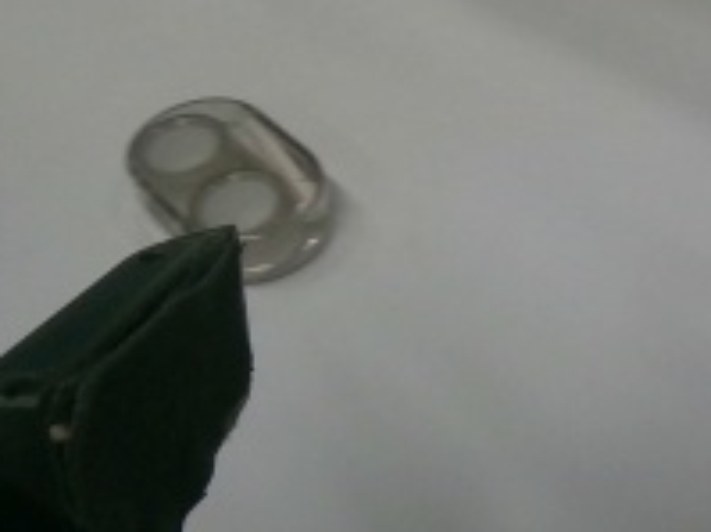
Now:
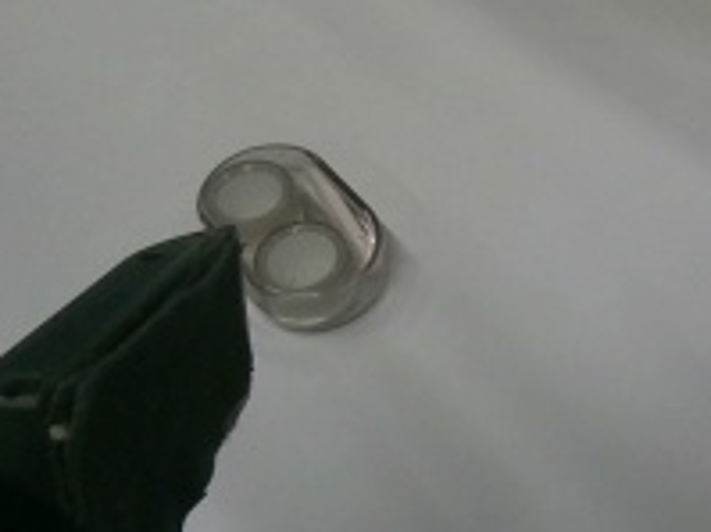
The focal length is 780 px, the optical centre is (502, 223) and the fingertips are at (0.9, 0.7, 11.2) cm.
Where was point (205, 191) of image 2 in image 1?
[136, 144]
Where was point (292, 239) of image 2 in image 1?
[230, 188]
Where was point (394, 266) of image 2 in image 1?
[340, 214]
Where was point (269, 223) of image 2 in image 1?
[206, 172]
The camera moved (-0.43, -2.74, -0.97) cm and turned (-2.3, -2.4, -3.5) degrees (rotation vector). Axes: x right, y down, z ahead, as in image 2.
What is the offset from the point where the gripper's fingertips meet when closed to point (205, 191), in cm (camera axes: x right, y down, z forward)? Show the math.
Same point in image 1: (136, 144)
Lens distortion: small
Corrected for the turn = (136, 144) rotated by (2.3, 2.4, 3.5) degrees = (180, 93)
Parallax in y = 93 - 191 = -98 px
Pixels from centre = 93 - 223 = -130 px
Depth = (focal length · move down - pixels from centre · move ahead) / parallax = (780 · (-2.74) - (-130) · (-0.97)) / (-98) = (-2137.2 - 126.1) / (-98) = -2263.3 / (-98) = 23.1 cm
Right of the camera = (x - centre x) · depth / focal length = (205 - 502) · 23.1 / 780 = -8.8 cm
Down from the camera = (y - centre y) · depth / focal length = (191 - 223) · 23.1 / 780 = -0.9 cm
Offset = (right, down, depth) - fingertips = (-8.8, -0.9, 23.1) - (0.9, 0.7, 11.2) = (-9.7, -1.6, 11.9) cm
Between the fingers? no
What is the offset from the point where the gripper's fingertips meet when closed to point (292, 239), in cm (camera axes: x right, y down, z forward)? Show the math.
Same point in image 1: (230, 188)
Lens distortion: small
Corrected for the turn = (230, 188) rotated by (2.3, 2.4, 3.5) degrees = (269, 142)
Parallax in y = 142 - 239 = -97 px
Pixels from centre = 142 - 223 = -81 px
Depth = (focal length · move down - pixels from centre · move ahead) / parallax = (780 · (-2.74) - (-81) · (-0.97)) / (-97) = (-2137.2 - 78.57) / (-97) = -2215.77 / (-97) = 22.8 cm
Right of the camera = (x - centre x) · depth / focal length = (292 - 502) · 22.8 / 780 = -6.1 cm
Down from the camera = (y - centre y) · depth / focal length = (239 - 223) · 22.8 / 780 = 0.5 cm
Offset = (right, down, depth) - fingertips = (-6.1, 0.5, 22.8) - (0.9, 0.7, 11.2) = (-7.0, -0.2, 11.6) cm
Between the fingers? no
